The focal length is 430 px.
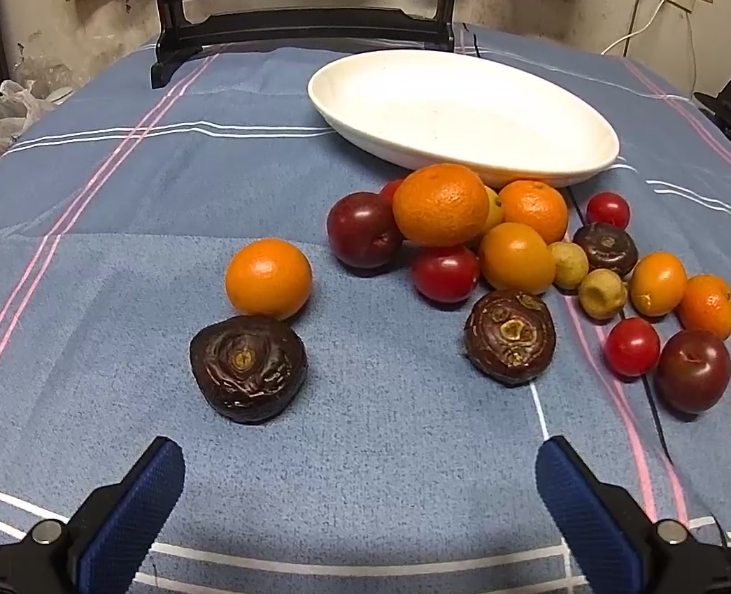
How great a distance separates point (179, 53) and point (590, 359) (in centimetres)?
55.7

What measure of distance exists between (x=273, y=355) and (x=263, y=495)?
0.176 feet

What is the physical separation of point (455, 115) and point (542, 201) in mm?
171

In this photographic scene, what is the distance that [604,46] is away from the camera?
980mm

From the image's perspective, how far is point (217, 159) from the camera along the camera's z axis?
0.295 m

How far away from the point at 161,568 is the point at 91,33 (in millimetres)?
1507

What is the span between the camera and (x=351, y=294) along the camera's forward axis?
0.214 m

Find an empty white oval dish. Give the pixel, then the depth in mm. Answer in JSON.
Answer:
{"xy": [464, 117], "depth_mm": 354}

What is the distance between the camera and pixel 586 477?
82 mm

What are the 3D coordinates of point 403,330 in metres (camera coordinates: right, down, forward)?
(0.018, 0.015, 0.199)

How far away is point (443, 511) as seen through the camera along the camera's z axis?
0.142m

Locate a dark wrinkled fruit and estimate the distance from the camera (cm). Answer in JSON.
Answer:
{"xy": [247, 366], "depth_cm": 15.8}

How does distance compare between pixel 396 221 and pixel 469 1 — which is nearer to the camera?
pixel 396 221

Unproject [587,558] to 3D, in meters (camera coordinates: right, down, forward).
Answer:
(0.049, 0.056, 0.072)

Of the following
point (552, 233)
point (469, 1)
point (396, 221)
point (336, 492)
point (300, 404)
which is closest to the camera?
point (336, 492)

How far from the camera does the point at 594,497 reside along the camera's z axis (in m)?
0.075

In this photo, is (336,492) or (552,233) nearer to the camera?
(336,492)

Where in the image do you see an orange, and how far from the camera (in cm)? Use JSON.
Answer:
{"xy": [268, 277], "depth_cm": 17.7}

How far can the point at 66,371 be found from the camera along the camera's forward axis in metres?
0.171

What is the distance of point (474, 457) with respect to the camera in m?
0.157
